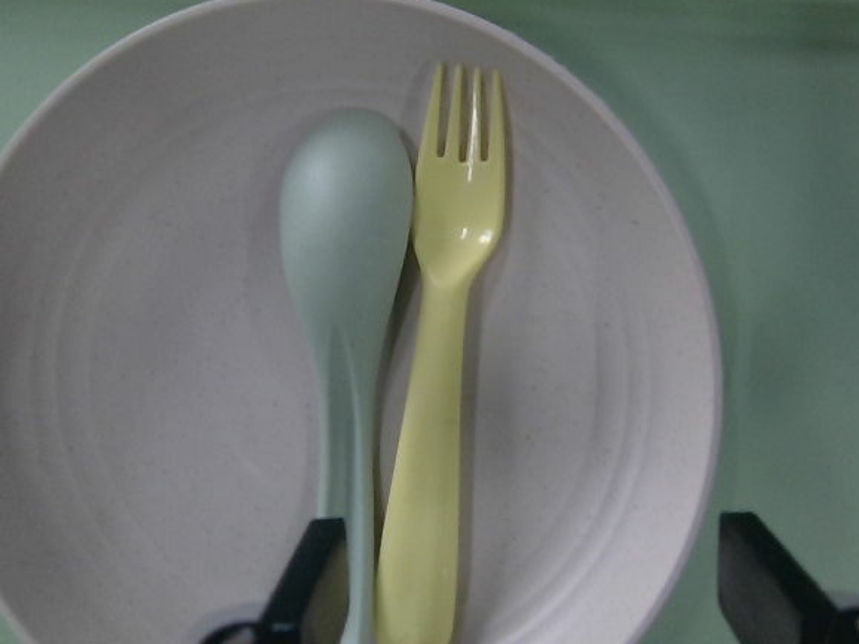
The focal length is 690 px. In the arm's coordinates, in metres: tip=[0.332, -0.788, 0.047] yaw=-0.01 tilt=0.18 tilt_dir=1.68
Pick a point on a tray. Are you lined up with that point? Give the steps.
Tray: pixel (790, 110)
Where the gripper would land: (523, 498)
Gap right in the image ≈ 0.080 m
Gap up in the image ≈ 0.111 m
Image right, in the arm's axes = (cos(yaw), sin(yaw)) = (cos(-0.01), sin(-0.01)) = (1.000, -0.010)
Image up, in the arm's axes = (-sin(yaw), cos(yaw)) = (0.010, 1.000)
Move = gap right * image right + gap up * image up = 0.080 * (1.000, -0.010) + 0.111 * (0.010, 1.000) = (0.081, 0.110) m
Target = tip + move = (0.332, -0.788) + (0.081, 0.110) = (0.413, -0.678) m
Length of the move = sqrt(0.081^2 + 0.110^2) = 0.137 m
Lined up (within 0.02 m)? 0.137 >= 0.02, so no
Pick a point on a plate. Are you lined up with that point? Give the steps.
Plate: pixel (159, 422)
Where the gripper would land: (523, 498)
Gap right in the image ≈ -0.106 m
Gap up in the image ≈ 0.023 m
Image right, in the arm's axes = (cos(yaw), sin(yaw)) = (cos(-0.01), sin(-0.01)) = (1.000, -0.010)
Image up, in the arm's axes = (-sin(yaw), cos(yaw)) = (0.010, 1.000)
Move = gap right * image right + gap up * image up = -0.106 * (1.000, -0.010) + 0.023 * (0.010, 1.000) = (-0.106, 0.024) m
Target = tip + move = (0.332, -0.788) + (-0.106, 0.024) = (0.226, -0.764) m
Length of the move = sqrt((-0.106)^2 + 0.024^2) = 0.109 m
Lined up (within 0.02 m)? 0.109 >= 0.02, so no
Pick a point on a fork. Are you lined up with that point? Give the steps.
Fork: pixel (460, 180)
Where the gripper would land: (523, 498)
Gap right in the image ≈ -0.017 m
Gap up in the image ≈ 0.091 m
Image right, in the arm's axes = (cos(yaw), sin(yaw)) = (cos(-0.01), sin(-0.01)) = (1.000, -0.010)
Image up, in the arm's axes = (-sin(yaw), cos(yaw)) = (0.010, 1.000)
Move = gap right * image right + gap up * image up = -0.017 * (1.000, -0.010) + 0.091 * (0.010, 1.000) = (-0.016, 0.091) m
Target = tip + move = (0.332, -0.788) + (-0.016, 0.091) = (0.316, -0.697) m
Length of the move = sqrt((-0.016)^2 + 0.091^2) = 0.092 m
Lined up (within 0.02 m)? 0.092 >= 0.02, so no
